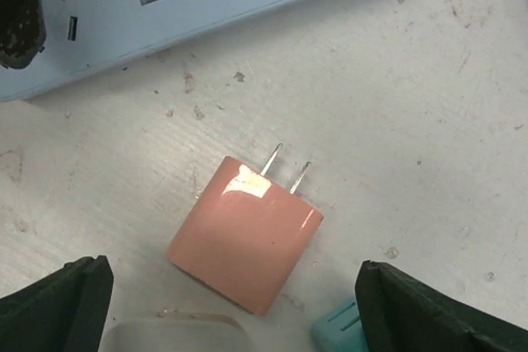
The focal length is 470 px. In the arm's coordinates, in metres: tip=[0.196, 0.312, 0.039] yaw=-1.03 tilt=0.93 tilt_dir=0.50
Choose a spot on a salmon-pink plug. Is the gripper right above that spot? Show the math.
Salmon-pink plug: at (245, 234)
Going straight down, the gripper lands at: (231, 266)
Gap right in the picture: about 0.005 m
Gap up in the picture: about 0.011 m
Picture right, in the arm's axes = (cos(yaw), sin(yaw)) = (cos(-1.03), sin(-1.03)) = (0.515, -0.857)
Picture up, in the arm's axes = (-sin(yaw), cos(yaw)) = (0.857, 0.515)
Move = gap right * picture right + gap up * picture up = 0.005 * (0.515, -0.857) + 0.011 * (0.857, 0.515) = (0.012, 0.001) m
Goal = tip + move = (0.196, 0.312) + (0.012, 0.001) = (0.208, 0.313) m
Length of the move = sqrt(0.012^2 + 0.001^2) = 0.012 m
Lined up (within 0.02 m)? 0.012 < 0.02, so yes
